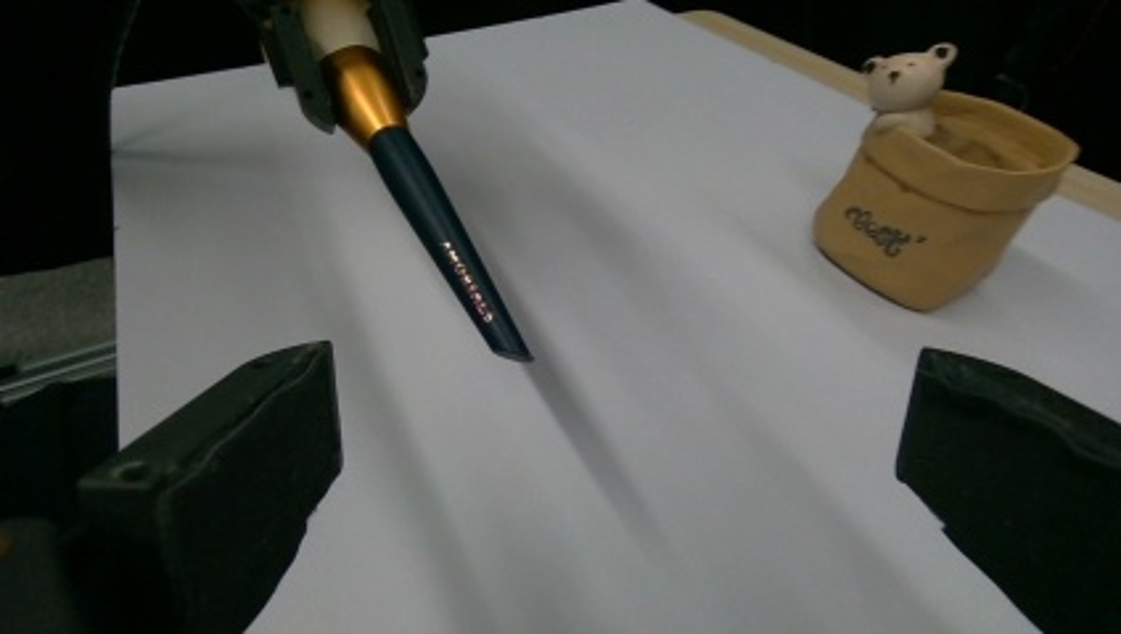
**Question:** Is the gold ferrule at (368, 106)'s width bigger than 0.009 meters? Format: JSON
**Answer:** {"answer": true}

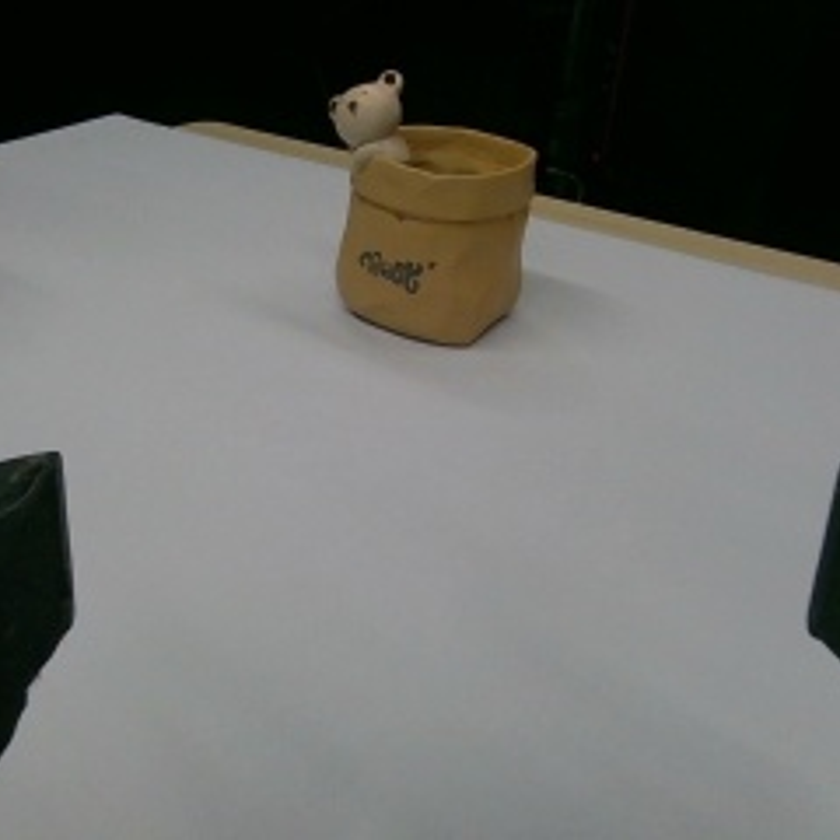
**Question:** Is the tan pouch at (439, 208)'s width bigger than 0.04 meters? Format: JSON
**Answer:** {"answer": true}

